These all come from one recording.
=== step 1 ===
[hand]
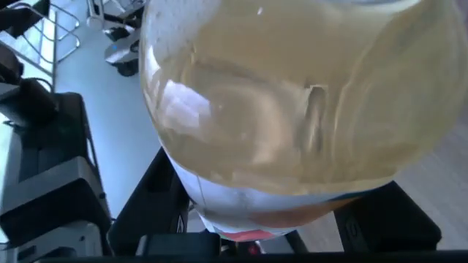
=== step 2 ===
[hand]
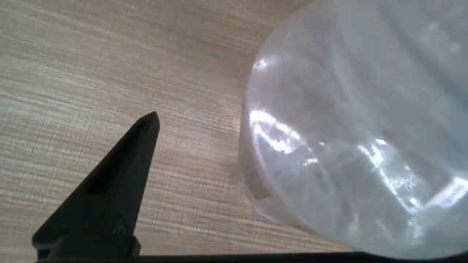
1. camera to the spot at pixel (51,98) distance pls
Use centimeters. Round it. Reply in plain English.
Roughly 18 cm.
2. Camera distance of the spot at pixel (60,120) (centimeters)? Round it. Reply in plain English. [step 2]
Around 18 cm.
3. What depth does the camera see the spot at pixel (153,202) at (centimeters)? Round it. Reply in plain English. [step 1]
About 8 cm.
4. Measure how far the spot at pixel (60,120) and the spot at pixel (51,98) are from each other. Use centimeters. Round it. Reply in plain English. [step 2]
That's roughly 2 cm.
